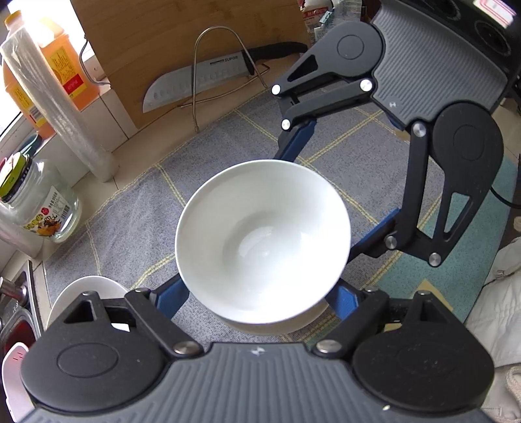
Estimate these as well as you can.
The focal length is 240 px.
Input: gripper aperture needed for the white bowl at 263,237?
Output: It measures about 10.1 centimetres.
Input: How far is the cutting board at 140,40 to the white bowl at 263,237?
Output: Looks like 31.7 centimetres.
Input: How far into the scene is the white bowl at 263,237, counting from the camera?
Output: 17.2 centimetres from the camera.
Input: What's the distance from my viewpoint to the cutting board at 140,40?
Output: Estimated at 23.9 centimetres.
